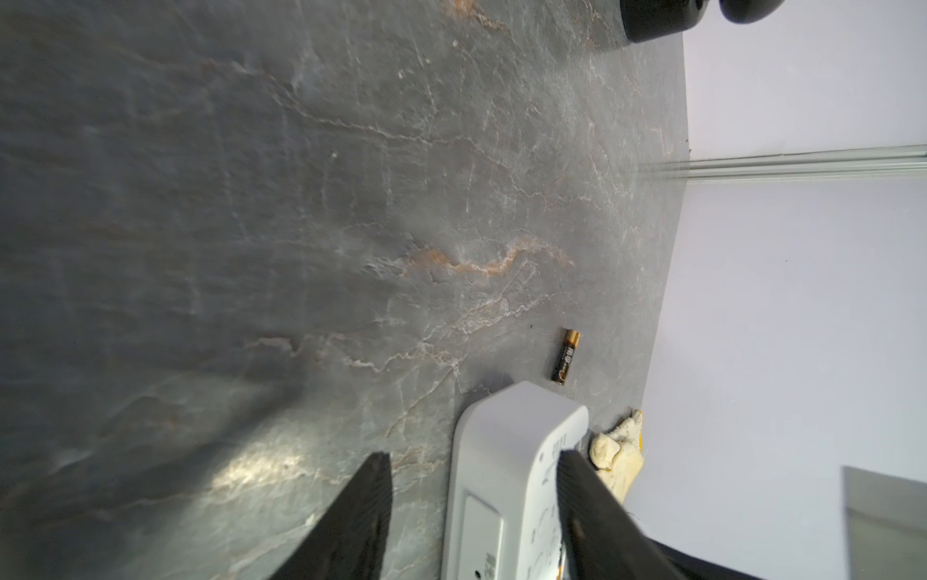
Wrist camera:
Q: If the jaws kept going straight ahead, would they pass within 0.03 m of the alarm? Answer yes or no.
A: no
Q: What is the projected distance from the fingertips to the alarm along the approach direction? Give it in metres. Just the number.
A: 0.036
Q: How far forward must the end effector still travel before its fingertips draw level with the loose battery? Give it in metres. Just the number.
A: 0.148
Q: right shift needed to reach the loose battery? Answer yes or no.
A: yes
